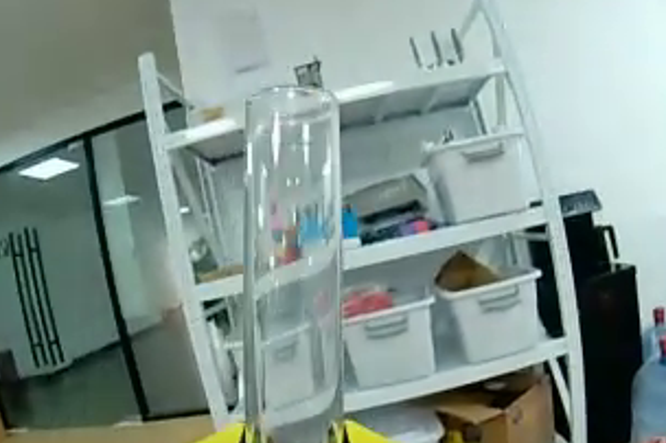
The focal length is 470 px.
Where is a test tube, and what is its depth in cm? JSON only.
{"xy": [292, 235], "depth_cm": 10.6}
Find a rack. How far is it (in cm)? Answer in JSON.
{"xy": [443, 86], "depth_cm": 137.0}
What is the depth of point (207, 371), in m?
1.37
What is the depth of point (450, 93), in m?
1.48
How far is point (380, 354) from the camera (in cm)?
131.1
